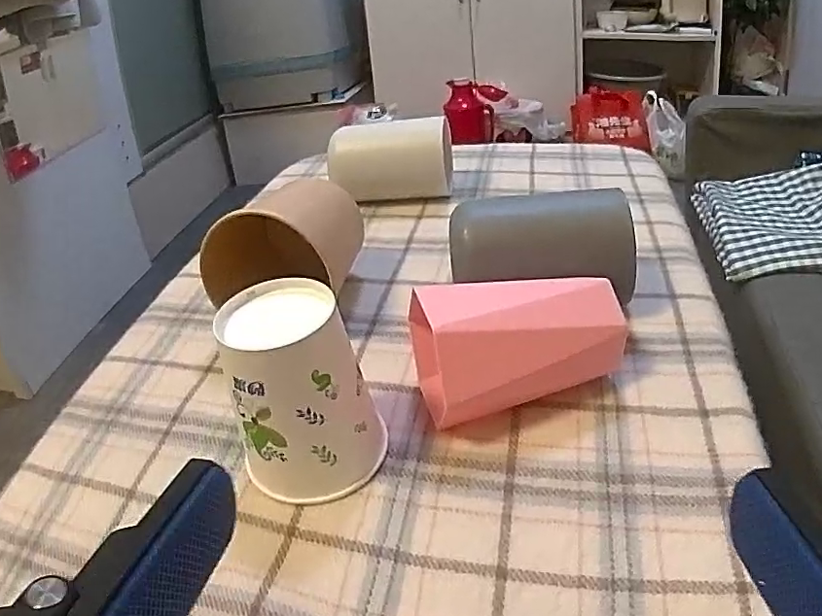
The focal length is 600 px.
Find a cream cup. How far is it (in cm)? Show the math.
Location: (391, 158)
Edges: (386, 118), (392, 201)
Apparent size = √((392 - 386)² + (201 - 118)²) = 83 px
Actual size ≈ 7.2 cm
Distance from the camera = focal length × actual size / apparent size = 600 × 7.2 / 83 = 52.0 cm
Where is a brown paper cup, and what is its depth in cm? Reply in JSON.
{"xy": [282, 251], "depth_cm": 41.5}
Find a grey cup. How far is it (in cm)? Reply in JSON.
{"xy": [542, 246], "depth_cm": 32.6}
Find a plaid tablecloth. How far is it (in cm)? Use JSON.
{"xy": [516, 576], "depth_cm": 21.2}
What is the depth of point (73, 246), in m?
1.238
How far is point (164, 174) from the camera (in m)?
1.677
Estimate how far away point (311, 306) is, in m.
0.237
